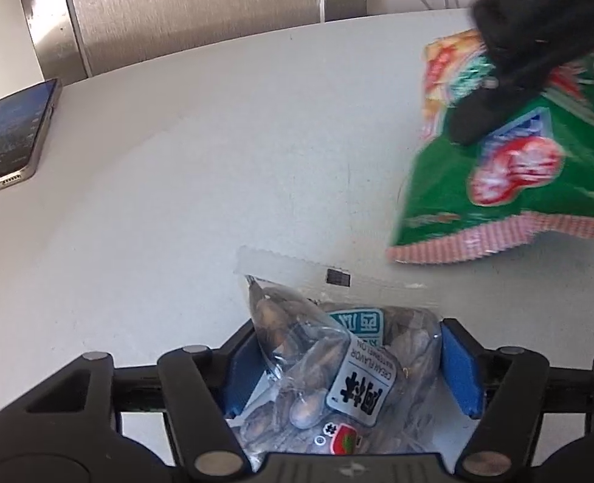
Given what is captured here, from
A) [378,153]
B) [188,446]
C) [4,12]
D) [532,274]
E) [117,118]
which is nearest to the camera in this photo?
[188,446]

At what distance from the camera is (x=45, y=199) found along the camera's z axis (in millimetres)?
262

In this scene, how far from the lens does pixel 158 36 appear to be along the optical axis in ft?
1.490

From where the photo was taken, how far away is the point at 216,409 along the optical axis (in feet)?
0.258

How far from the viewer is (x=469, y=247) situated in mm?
173

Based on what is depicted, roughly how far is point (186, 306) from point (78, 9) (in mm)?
395

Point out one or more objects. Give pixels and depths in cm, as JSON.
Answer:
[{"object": "phone", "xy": [7, 140], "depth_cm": 30.6}]

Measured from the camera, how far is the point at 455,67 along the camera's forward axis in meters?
0.192

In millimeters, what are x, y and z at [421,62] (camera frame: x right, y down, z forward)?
(100, -148, 346)

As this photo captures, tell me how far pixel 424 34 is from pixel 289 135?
213mm

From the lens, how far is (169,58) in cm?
39.7

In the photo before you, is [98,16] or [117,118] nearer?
[117,118]

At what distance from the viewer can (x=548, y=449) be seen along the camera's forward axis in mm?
126

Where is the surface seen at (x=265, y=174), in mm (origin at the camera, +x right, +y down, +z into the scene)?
(-18, -37, 254)

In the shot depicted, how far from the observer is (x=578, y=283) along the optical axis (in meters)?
0.178

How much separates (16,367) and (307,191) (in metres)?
0.173

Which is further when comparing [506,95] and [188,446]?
[506,95]

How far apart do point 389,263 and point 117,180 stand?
17.3cm
